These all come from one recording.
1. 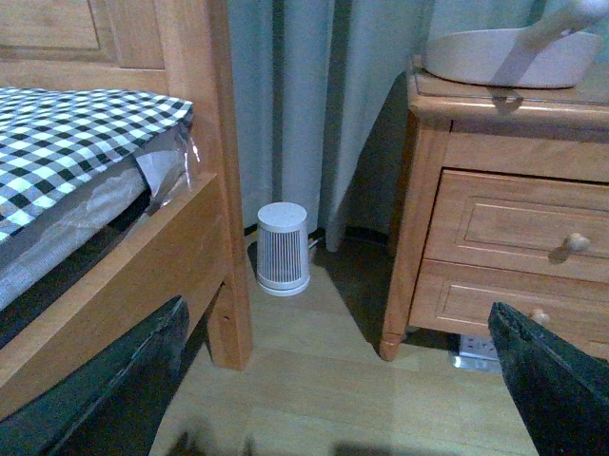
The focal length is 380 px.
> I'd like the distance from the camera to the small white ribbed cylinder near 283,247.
842 mm
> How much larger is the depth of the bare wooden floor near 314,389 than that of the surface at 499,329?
568 mm
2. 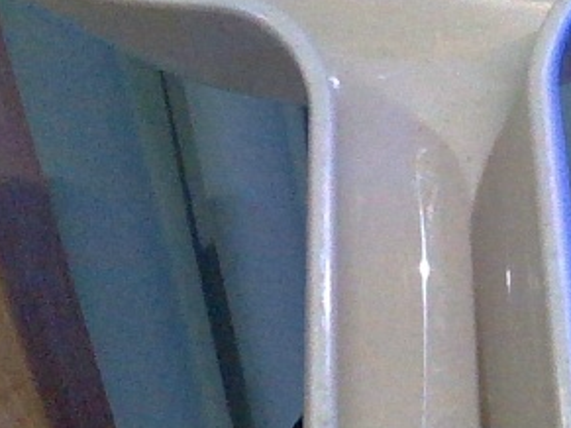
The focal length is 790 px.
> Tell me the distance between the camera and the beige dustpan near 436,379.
89 mm
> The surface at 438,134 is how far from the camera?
104 mm
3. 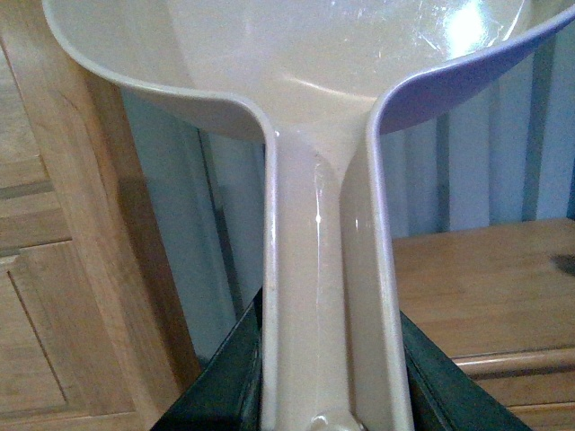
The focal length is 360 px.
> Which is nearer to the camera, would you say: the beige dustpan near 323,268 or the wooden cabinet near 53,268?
The beige dustpan
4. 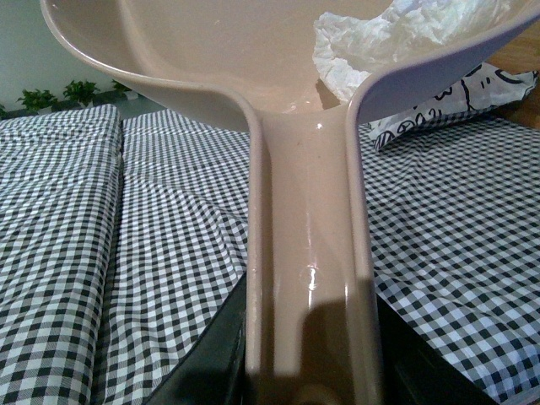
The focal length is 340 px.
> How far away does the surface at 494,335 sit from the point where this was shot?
390 mm
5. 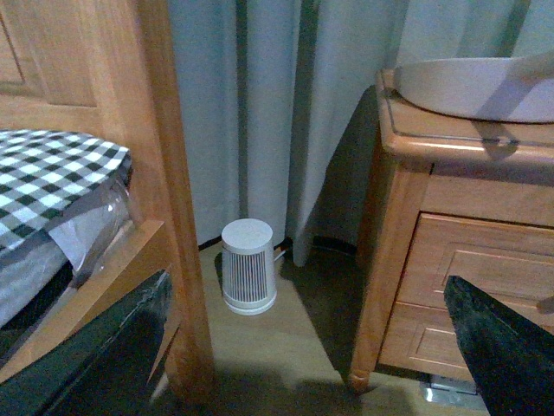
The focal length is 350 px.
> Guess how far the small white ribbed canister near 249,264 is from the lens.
747 mm
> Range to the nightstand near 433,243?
421 mm
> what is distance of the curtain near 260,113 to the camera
732 mm
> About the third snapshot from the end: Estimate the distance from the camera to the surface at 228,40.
189 mm
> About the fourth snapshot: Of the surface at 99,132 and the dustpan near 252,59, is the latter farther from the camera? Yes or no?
No
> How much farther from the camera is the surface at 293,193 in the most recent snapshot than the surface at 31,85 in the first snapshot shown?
422 mm
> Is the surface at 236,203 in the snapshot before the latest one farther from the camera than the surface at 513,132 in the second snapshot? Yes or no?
Yes
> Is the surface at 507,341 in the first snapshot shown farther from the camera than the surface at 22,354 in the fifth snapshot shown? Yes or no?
No
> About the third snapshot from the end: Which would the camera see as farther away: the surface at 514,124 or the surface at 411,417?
The surface at 514,124
